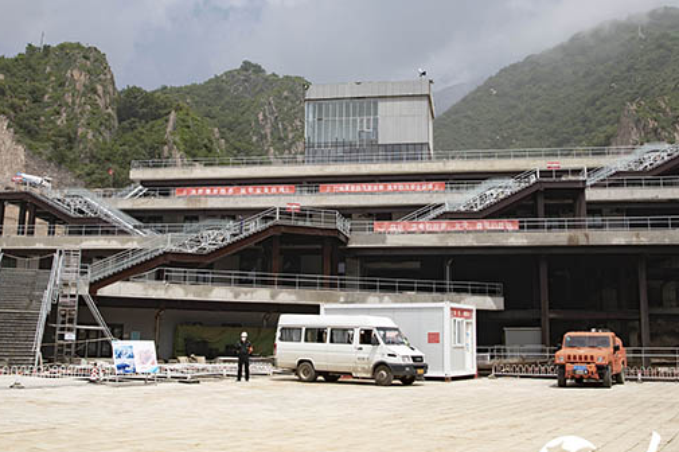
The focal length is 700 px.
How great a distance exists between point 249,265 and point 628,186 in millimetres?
27734

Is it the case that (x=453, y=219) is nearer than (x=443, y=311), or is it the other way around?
(x=443, y=311)

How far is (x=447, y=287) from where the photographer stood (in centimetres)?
4632

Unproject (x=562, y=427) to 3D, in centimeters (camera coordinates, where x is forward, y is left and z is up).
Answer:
(1309, -410, -368)

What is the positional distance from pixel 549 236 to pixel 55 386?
29923 millimetres

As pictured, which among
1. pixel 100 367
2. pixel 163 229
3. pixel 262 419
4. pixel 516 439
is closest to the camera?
pixel 516 439

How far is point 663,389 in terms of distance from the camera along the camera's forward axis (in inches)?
955

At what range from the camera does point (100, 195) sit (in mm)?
57642

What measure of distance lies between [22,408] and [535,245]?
3304cm

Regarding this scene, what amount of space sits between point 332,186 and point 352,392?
113 feet

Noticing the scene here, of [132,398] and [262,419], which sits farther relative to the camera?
[132,398]

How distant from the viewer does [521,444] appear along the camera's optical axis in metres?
10.8

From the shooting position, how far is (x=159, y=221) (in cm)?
5711

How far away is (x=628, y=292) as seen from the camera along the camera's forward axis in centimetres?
5123

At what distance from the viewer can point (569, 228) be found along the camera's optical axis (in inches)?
1757

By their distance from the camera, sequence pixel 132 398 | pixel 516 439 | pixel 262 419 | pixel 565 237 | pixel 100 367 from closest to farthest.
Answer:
pixel 516 439 < pixel 262 419 < pixel 132 398 < pixel 100 367 < pixel 565 237

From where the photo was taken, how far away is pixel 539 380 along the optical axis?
29.7 m

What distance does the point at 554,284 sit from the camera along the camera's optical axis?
50578 mm

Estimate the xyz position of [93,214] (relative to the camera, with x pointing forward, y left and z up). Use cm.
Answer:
(4797, 1669, 80)

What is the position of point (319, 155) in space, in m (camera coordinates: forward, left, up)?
(61.42, 1.76, 6.21)

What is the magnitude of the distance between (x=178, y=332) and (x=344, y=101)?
29.2m

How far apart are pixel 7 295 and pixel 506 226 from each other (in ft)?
89.8

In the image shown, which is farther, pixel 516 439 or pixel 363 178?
pixel 363 178
